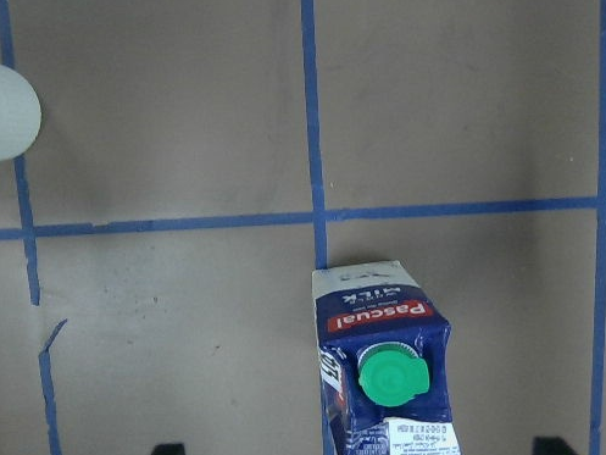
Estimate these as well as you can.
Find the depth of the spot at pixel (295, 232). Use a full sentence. In this image, the depth of the spot at pixel (295, 232) is roughly 47.7 centimetres.
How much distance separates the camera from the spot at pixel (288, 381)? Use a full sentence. The distance between the lens and the spot at pixel (288, 381) is 49.4 centimetres.
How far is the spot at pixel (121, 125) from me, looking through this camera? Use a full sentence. The camera sees the spot at pixel (121, 125) at a depth of 47.0 centimetres.
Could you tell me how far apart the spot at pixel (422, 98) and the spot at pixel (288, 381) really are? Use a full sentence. The estimated distance from the spot at pixel (288, 381) to the spot at pixel (422, 98) is 26.5 centimetres.
